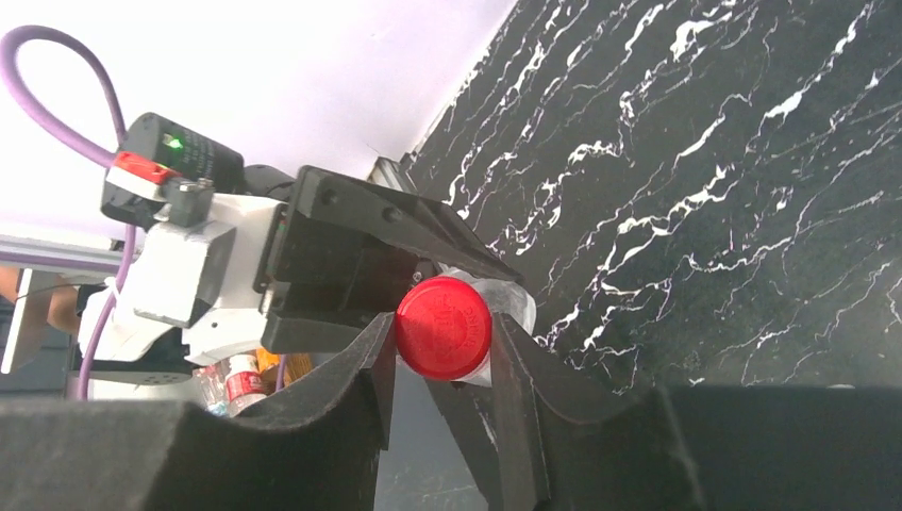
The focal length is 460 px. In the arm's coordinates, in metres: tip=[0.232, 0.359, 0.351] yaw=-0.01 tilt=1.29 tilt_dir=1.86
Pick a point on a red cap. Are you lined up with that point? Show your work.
Red cap: pixel (443, 318)
Going straight down, the gripper lands at: (445, 319)
Error right in the picture ≈ 0.006 m
Error up in the picture ≈ -0.001 m
Picture right, in the arm's axes = (cos(yaw), sin(yaw)) = (cos(-0.01), sin(-0.01)) = (1.000, -0.010)
Picture up, in the arm's axes = (-sin(yaw), cos(yaw)) = (0.010, 1.000)
Move = error right × picture right + error up × picture up = 0.006 × (1.000, -0.010) + (-0.001) × (0.010, 1.000) = (0.006, -0.001) m
New position = tip + move = (0.232, 0.359) + (0.006, -0.001) = (0.238, 0.358) m
Length of the move = √(0.006² + (-0.001)²) = 0.006 m
Lined up (within 0.02 m)? 0.006 < 0.02, so yes
